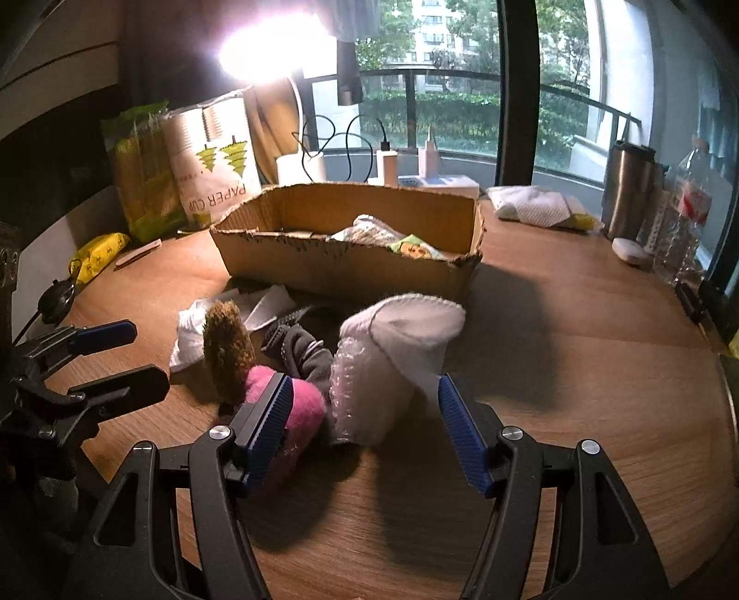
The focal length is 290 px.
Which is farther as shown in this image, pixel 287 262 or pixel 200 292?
pixel 200 292

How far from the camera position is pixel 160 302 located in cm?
27.7

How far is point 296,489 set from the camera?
13.5 cm

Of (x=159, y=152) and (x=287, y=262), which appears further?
(x=159, y=152)

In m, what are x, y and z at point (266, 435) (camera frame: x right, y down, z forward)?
(-0.033, 0.045, 0.083)

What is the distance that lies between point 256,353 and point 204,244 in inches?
10.17

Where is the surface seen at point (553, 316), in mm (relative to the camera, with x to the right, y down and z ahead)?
(174, 14, 223)

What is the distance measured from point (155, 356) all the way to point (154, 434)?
8.7cm

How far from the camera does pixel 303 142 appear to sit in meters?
0.48

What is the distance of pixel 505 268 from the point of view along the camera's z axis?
11.19 inches

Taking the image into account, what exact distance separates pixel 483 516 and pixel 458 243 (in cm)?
26.0

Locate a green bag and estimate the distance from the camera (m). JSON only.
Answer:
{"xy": [141, 178], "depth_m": 0.345}

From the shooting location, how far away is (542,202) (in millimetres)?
352

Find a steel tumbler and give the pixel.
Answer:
(631,189)

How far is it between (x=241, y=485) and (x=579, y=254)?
16.35 inches

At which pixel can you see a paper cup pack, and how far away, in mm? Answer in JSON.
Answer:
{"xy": [217, 171], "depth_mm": 379}

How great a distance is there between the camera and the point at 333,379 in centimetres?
13.7

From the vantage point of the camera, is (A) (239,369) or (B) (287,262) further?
(B) (287,262)

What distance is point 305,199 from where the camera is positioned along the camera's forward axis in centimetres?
34.1

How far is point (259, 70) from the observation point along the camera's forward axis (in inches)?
14.83
